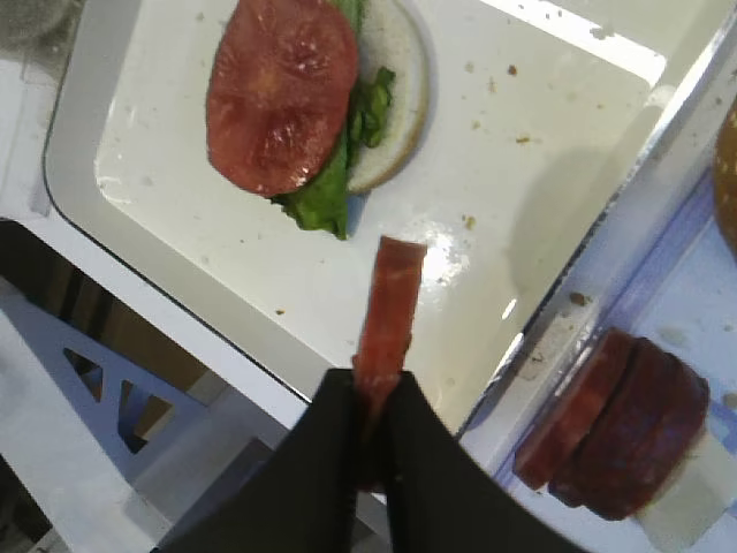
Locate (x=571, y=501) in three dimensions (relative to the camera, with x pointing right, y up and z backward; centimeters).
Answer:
(6.7, -8.1, -18.9)

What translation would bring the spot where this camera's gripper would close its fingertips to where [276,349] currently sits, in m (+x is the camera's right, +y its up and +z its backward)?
(-0.046, -0.011, -0.155)

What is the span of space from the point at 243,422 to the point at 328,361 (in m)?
0.39

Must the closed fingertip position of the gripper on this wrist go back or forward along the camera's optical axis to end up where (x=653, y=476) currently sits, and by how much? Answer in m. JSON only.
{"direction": "forward", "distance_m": 0.052}

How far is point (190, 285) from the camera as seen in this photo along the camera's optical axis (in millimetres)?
290

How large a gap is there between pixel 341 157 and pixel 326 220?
1.27 inches

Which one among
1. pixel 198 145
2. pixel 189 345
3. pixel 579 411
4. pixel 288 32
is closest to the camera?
pixel 579 411

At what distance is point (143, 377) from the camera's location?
21.54 inches

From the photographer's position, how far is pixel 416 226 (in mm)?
248

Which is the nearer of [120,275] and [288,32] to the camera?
[288,32]

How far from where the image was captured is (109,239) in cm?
29.8

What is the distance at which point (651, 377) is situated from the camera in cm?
17.6

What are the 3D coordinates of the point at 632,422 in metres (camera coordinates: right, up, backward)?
(0.079, -0.049, -0.171)

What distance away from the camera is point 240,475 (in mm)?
555

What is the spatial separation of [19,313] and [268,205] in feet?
0.91

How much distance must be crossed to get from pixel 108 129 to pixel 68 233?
7.3 cm

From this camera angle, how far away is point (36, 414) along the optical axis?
0.48 metres

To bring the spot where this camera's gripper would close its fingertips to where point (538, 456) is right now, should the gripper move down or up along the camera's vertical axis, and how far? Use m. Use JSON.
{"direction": "down", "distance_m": 0.031}

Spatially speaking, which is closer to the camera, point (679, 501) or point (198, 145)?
point (679, 501)

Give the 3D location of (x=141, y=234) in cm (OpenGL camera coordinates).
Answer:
(-12.5, 1.3, -30.7)

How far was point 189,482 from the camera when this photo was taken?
53.9 cm

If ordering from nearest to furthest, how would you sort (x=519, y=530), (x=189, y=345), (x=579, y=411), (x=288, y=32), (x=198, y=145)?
(x=519, y=530) < (x=579, y=411) < (x=288, y=32) < (x=198, y=145) < (x=189, y=345)

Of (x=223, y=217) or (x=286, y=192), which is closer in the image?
(x=286, y=192)

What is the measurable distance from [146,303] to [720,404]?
11.17 inches

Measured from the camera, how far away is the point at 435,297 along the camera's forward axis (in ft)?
0.82

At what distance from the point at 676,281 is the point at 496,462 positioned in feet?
0.36

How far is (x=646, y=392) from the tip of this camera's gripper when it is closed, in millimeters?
101
